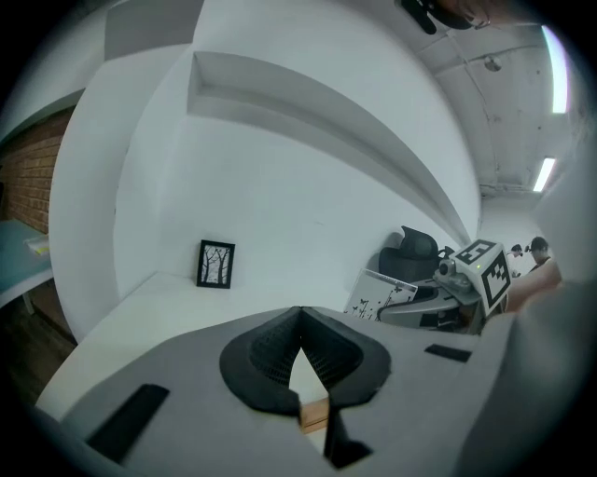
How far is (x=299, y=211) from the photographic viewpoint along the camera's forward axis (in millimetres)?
522

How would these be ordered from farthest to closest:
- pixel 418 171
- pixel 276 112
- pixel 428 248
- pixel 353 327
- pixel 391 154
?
pixel 428 248
pixel 418 171
pixel 391 154
pixel 276 112
pixel 353 327

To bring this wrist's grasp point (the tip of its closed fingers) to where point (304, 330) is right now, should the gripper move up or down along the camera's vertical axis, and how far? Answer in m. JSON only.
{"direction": "down", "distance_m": 0.018}

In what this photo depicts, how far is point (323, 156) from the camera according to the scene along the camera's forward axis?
52.1 centimetres

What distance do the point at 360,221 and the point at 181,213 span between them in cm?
72.3

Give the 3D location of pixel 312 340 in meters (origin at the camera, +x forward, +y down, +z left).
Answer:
(0.087, 0.074, -0.009)

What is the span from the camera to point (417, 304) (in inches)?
5.47

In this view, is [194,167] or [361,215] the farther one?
[361,215]

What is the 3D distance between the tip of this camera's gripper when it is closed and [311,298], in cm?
53.6

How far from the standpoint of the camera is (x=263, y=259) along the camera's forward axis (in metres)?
0.497

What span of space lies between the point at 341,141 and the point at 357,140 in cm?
10.1

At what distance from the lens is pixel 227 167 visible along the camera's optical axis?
1.335 feet

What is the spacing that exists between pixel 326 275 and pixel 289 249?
214 mm

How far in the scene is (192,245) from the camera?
1.316ft

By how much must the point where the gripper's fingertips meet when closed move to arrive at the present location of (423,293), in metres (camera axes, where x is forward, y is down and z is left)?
(0.056, 0.031, -0.181)

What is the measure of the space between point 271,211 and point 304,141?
0.308m

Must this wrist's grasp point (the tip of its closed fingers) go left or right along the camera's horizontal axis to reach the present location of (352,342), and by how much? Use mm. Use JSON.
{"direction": "right", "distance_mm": 17}

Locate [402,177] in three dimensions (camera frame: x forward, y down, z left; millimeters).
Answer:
(727, -378, -645)

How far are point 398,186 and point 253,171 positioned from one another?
81.4 centimetres

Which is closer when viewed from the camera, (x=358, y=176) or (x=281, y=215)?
(x=281, y=215)

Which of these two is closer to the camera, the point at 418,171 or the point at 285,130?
the point at 285,130

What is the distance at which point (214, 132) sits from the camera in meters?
0.367

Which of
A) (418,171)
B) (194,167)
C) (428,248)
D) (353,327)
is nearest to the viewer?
(353,327)

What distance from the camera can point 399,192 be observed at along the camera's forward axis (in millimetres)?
732

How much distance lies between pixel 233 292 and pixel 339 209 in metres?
0.532

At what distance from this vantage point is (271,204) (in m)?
0.481

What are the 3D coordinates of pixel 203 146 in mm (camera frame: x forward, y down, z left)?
(365, -302, 316)
